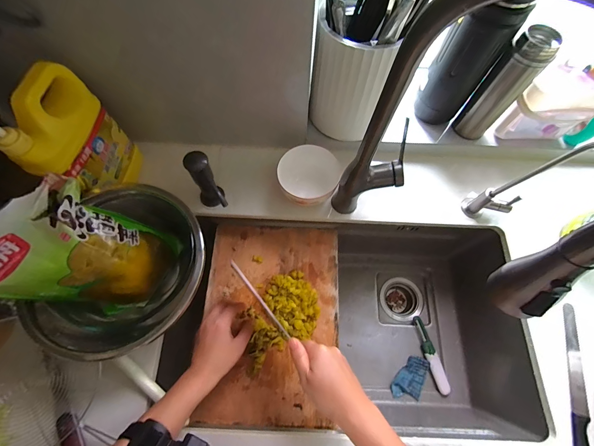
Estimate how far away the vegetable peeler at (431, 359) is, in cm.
62.9
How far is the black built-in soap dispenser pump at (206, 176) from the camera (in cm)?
49.2
